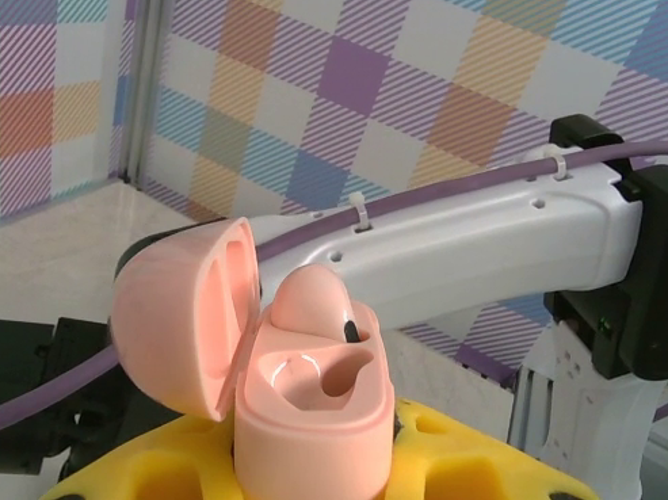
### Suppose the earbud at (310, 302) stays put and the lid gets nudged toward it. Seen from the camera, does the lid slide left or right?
right

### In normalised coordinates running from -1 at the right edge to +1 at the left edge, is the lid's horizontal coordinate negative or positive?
positive

